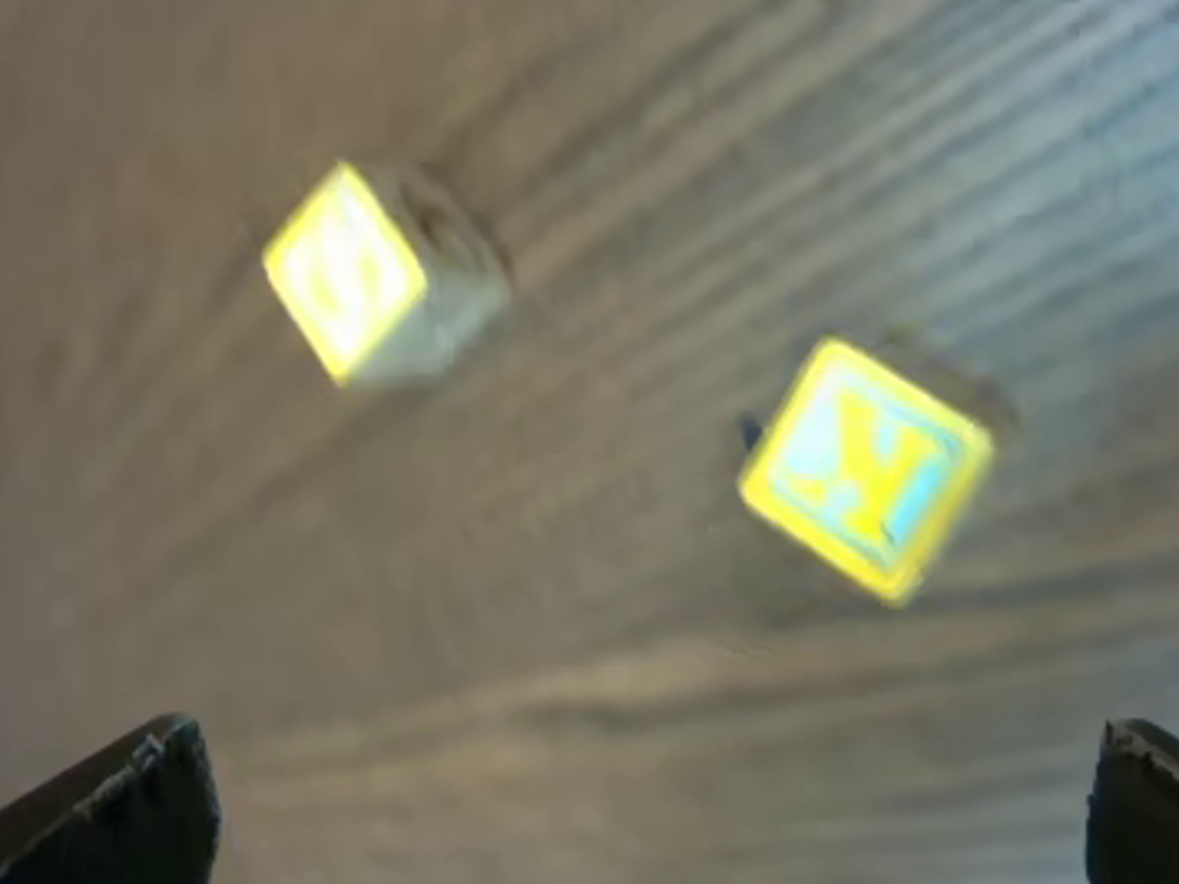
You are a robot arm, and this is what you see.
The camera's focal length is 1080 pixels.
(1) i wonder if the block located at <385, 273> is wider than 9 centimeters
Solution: No
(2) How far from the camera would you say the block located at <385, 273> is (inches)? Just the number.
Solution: 8.1
